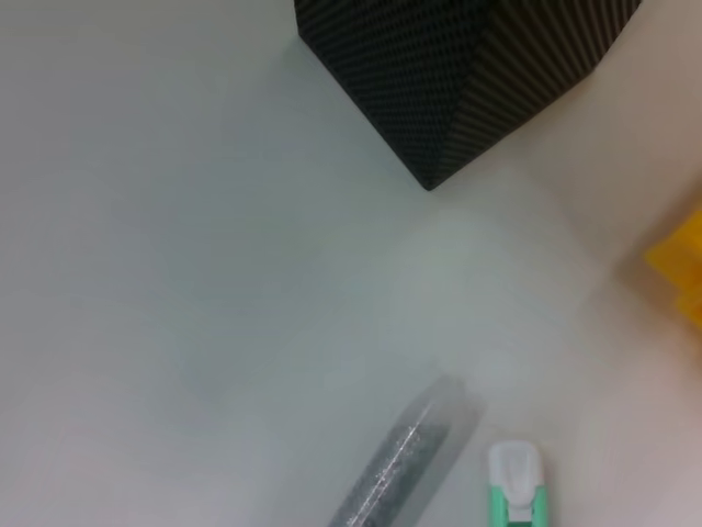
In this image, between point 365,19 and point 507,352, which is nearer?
point 365,19

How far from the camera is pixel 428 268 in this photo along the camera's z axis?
0.689 feet

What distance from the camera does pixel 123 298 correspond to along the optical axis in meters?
0.208

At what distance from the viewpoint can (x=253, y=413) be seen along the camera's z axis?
0.657ft

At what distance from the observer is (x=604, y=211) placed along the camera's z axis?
0.214m

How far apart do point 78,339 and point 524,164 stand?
0.151 metres

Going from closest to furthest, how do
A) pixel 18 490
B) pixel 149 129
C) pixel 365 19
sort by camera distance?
pixel 365 19 < pixel 18 490 < pixel 149 129

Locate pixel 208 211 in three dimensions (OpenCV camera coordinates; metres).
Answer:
(-0.048, -0.017, 0.214)

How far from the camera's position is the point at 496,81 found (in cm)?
15.8

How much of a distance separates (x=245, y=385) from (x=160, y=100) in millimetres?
99

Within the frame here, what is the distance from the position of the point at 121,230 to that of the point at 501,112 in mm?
123

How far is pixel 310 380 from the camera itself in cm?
20.2

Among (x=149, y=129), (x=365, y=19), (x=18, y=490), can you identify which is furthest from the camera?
(x=149, y=129)

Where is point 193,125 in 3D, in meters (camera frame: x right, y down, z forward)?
(-0.055, -0.046, 0.221)

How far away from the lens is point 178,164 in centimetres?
21.8

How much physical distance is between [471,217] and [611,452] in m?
0.082

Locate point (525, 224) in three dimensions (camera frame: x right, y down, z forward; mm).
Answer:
(54, -13, 213)

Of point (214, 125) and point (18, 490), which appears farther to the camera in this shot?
point (214, 125)

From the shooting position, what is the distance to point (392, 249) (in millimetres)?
211

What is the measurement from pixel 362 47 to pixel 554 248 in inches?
3.41

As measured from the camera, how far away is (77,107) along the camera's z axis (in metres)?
0.223

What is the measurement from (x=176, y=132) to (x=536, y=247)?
12.3 centimetres
